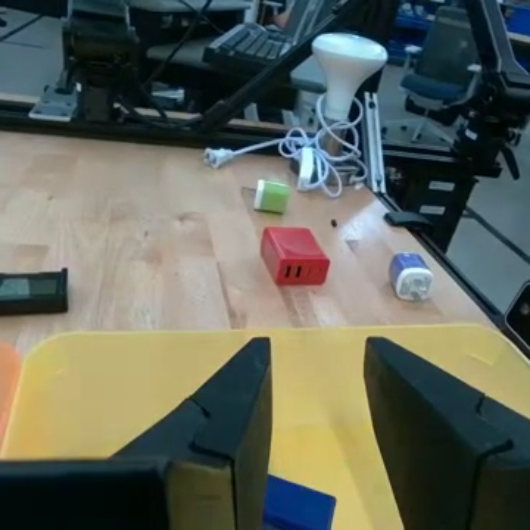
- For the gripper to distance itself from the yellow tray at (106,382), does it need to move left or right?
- right
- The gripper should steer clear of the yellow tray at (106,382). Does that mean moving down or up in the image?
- up
